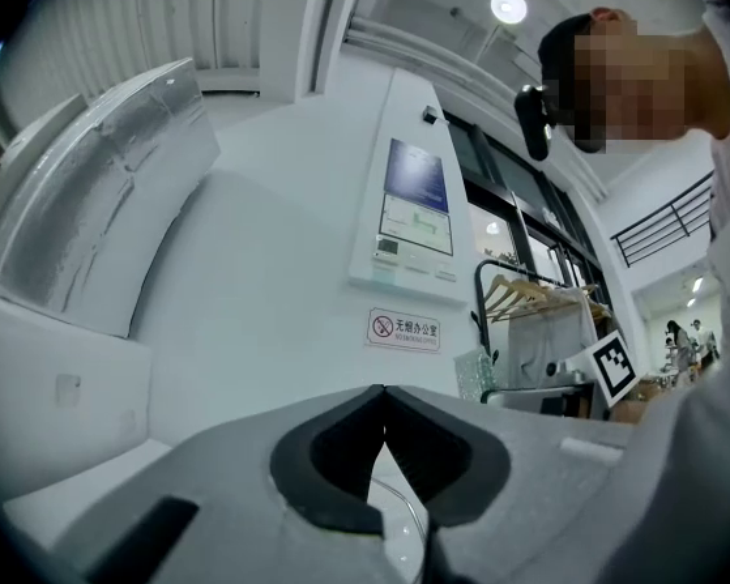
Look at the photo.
Query: Looking at this photo, what's the depth of the spot at 459,268, in m?
Result: 0.686 metres.
Query: At what distance from the camera does the spot at 470,153 appear, in m?
Result: 2.139 metres.
Query: the depth at the spot at 491,294, in m?
Result: 0.743 metres.
Query: how far away is the spot at 376,310 from the camera in this shot
Answer in m.
Result: 0.601 metres.
Query: Distance of the spot at 562,277 from the lens, in m?
Result: 1.551 metres.
Query: From where the camera stands, is the spot at 406,244 or the spot at 443,384 closer?
Result: The spot at 443,384.
Query: I'd like to know the distance between the spot at 443,384 and the spot at 459,268. Answer in m.
Result: 0.418 metres.
